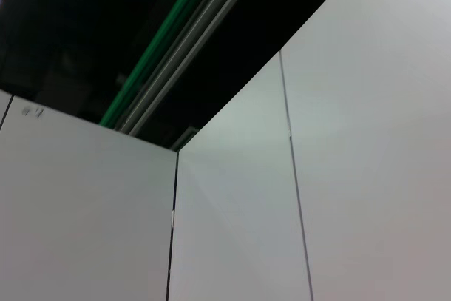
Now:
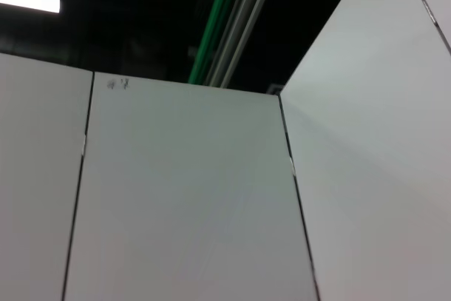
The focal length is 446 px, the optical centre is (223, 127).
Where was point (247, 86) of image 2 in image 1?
[166, 124]
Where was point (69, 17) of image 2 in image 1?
[5, 13]
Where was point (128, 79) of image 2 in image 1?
[43, 109]
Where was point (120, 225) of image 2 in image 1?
out of view
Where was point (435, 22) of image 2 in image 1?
[290, 136]
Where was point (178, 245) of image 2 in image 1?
[48, 272]
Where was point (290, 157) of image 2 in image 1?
[173, 210]
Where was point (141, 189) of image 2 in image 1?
[27, 215]
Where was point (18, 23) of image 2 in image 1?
out of view
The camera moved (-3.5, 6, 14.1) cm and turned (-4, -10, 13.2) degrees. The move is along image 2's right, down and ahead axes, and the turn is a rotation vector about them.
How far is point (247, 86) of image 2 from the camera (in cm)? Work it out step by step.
Match in image 1: (166, 124)
Lens distortion: small
Without the rotation = (166, 124) rotated by (4, 10, -13.2) degrees = (241, 97)
Shift in y = 97 - 86 = 11 px
Pixels from centre = 97 - 127 = -30 px
Depth = (focal length * move down - pixels from centre * move ahead) / shift = (446 * 6 - (-30) * 14.1) / 11 = (2676 - (-423)) / 11 = 3099 / 11 = 281.7 cm
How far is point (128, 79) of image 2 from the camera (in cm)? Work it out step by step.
Match in image 1: (43, 109)
Lens distortion: small
Without the rotation = (43, 109) rotated by (4, 10, -13.2) degrees = (125, 111)
Shift in y = 111 - 79 = 32 px
Pixels from centre = 111 - 127 = -16 px
Depth = (focal length * move down - pixels from centre * move ahead) / shift = (446 * 6 - (-16) * 14.1) / 32 = (2676 - (-225.6)) / 32 = 2901.6 / 32 = 90.7 cm
